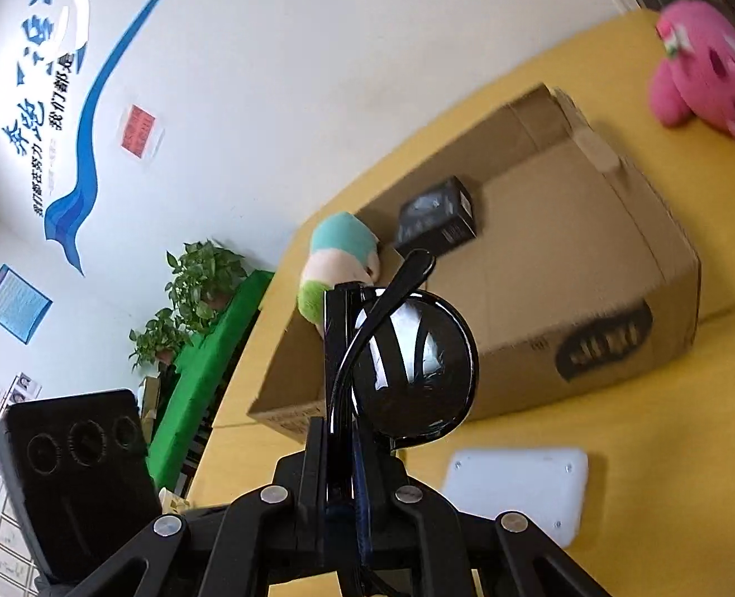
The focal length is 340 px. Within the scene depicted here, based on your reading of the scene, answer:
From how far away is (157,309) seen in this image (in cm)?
199.4

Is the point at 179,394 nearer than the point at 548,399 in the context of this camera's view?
No

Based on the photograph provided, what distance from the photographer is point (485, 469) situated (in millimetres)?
207

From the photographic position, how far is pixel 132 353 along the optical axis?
207.2cm

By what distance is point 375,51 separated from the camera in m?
0.721

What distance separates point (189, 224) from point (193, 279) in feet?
0.837

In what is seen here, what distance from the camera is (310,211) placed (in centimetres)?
119.1

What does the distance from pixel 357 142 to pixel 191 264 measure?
2.951 ft

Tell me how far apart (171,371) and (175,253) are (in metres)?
0.632

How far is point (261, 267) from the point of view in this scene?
148.5 centimetres

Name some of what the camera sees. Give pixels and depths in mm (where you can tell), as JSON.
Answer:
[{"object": "open cardboard box", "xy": [590, 343], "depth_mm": 166}, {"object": "small black box", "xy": [442, 217], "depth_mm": 409}, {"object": "teal-and-green plush", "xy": [338, 264], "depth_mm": 462}, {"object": "pink plush", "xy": [707, 80]}]

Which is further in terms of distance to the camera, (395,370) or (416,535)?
(395,370)

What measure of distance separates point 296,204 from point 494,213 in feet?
2.960

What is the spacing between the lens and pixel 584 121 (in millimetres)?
252

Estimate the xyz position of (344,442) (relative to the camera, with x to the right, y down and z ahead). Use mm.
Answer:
(-6, 44, 100)

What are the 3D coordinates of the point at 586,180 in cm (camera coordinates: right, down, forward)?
(24.4, -13.7, 31.1)

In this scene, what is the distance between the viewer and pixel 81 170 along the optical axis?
3.725ft

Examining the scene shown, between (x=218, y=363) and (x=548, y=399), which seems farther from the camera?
(x=218, y=363)
